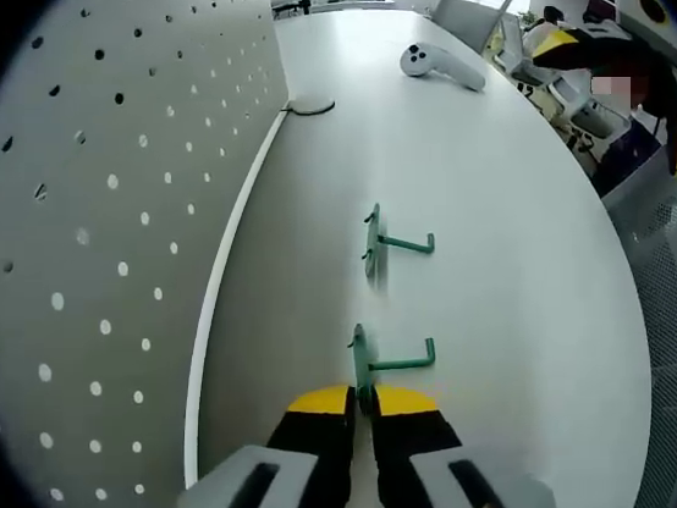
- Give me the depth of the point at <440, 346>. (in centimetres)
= 12.5
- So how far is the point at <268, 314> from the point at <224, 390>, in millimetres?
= 54
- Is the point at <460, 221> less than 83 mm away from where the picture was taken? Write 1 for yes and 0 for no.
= 0
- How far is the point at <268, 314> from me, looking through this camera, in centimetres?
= 14.6
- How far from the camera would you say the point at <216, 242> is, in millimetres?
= 160
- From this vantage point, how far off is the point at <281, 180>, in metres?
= 0.204
